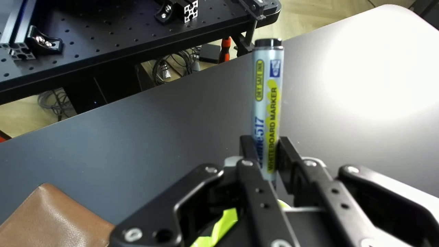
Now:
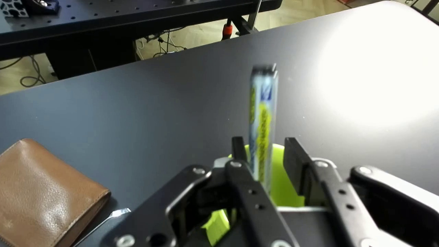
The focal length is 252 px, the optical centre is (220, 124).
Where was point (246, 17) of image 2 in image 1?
[244, 33]
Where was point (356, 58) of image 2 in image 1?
[353, 73]
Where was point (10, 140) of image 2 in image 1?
[29, 182]
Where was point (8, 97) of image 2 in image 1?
[23, 139]
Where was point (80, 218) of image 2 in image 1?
out of view
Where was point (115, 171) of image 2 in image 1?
[125, 207]
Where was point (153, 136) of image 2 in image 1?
[157, 170]
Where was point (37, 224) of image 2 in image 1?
out of view
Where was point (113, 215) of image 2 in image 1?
out of view
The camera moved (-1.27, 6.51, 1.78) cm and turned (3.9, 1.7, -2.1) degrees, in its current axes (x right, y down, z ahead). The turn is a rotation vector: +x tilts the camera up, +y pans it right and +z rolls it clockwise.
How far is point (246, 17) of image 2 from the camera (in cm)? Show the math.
Match in image 1: (244, 33)
Lens distortion: small
Without the rotation = (244, 33) rotated by (-3.9, -1.7, 2.1) degrees = (239, 53)
Shift in y = 53 - 17 = 36 px
Pixels from centre = 53 - 124 = -71 px
Depth = (focal length × move down - pixels from centre × move ahead) / shift = (252 × 6.51 - (-71) × 1.78) / 36 = (1640.52 - (-126.38)) / 36 = 1766.9 / 36 = 49.1 cm
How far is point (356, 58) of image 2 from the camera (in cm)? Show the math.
Match in image 1: (353, 73)
Lens distortion: small
Without the rotation = (353, 73) rotated by (-3.9, -1.7, 2.1) degrees = (344, 96)
Shift in y = 96 - 58 = 38 px
Pixels from centre = 96 - 124 = -28 px
Depth = (focal length × move down - pixels from centre × move ahead) / shift = (252 × 6.51 - (-28) × 1.78) / 38 = (1640.52 - (-49.84)) / 38 = 1690.36 / 38 = 44.5 cm
